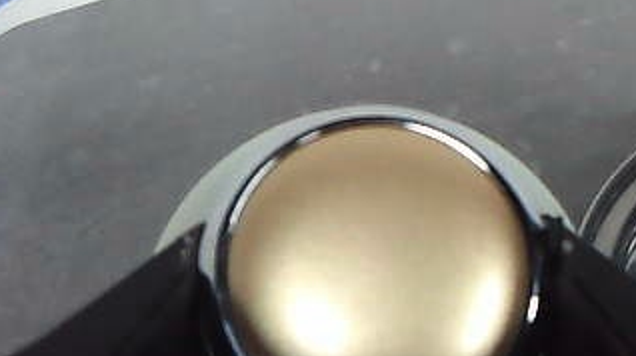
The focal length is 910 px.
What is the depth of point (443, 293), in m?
0.104
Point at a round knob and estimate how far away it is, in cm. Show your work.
Location: (375, 269)
Edges: (228, 292), (527, 252)
Size in the image = √((527 - 228)² + (292 - 252)²) = 302 px
True size ≈ 3.5 cm
Depth = focal length · true size / size in the image = 910 · 3.5 / 302 = 10.5 cm
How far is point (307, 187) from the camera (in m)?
0.111
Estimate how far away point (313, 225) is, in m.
0.108
